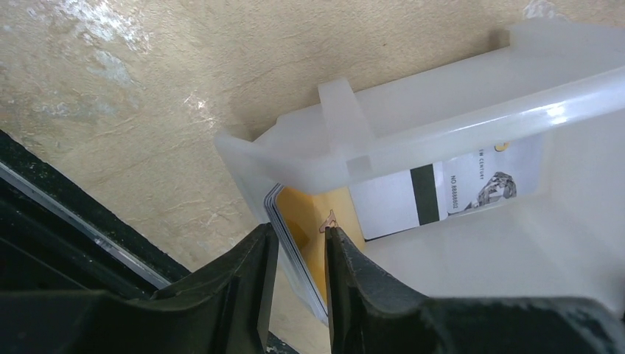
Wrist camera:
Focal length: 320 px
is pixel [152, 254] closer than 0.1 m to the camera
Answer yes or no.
no

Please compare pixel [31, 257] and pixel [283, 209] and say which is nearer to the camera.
pixel [283, 209]

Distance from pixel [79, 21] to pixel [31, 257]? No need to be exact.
0.14 m

